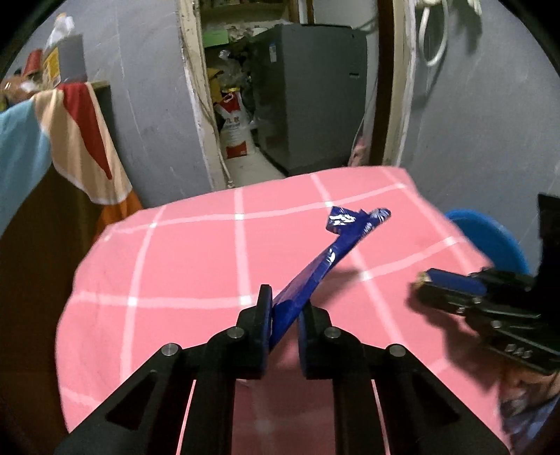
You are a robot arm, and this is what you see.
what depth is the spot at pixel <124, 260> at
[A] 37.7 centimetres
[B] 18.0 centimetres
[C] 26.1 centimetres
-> [B] 18.0 centimetres
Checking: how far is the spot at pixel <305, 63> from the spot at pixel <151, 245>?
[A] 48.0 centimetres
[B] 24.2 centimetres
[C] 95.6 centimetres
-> [C] 95.6 centimetres
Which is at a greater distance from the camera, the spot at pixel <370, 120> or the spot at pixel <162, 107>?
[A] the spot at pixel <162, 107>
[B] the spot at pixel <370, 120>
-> [B] the spot at pixel <370, 120>
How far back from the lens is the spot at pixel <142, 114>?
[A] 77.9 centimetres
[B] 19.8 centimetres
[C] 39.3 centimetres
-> [C] 39.3 centimetres
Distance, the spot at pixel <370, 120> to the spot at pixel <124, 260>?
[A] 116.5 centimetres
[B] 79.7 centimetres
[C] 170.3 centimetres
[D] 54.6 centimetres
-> [A] 116.5 centimetres
